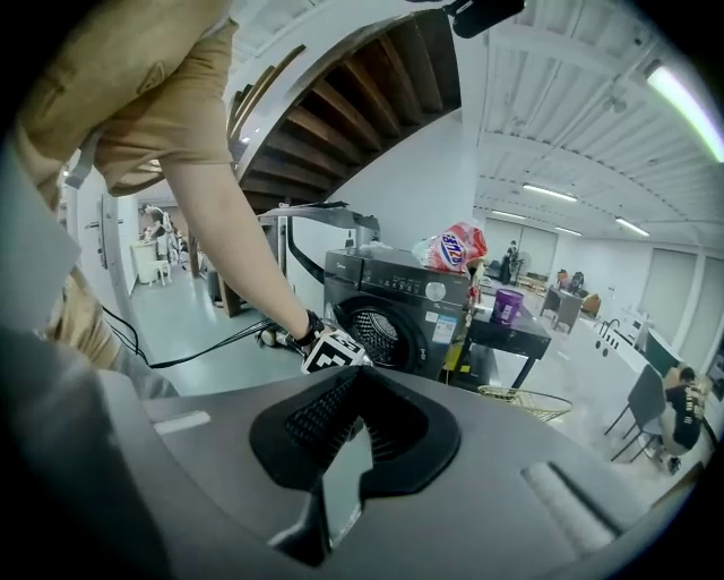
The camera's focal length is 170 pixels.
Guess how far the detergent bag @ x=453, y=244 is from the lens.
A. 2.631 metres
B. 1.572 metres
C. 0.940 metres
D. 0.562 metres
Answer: D
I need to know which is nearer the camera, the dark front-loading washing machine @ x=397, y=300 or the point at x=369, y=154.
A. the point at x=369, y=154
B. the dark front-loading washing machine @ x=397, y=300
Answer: B
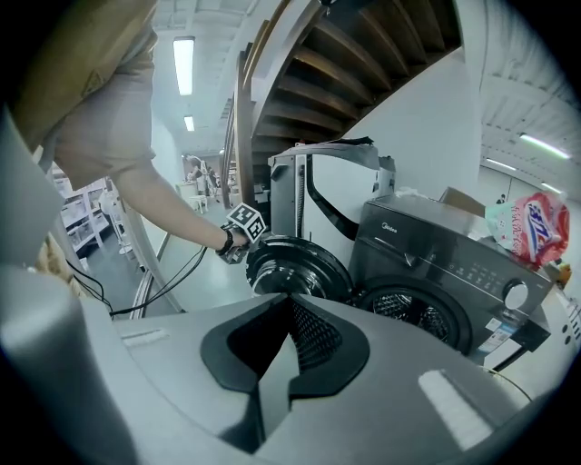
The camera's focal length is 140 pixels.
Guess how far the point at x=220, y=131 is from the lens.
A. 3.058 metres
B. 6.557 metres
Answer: A
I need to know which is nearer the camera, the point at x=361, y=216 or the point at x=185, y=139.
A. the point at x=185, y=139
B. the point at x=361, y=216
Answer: B
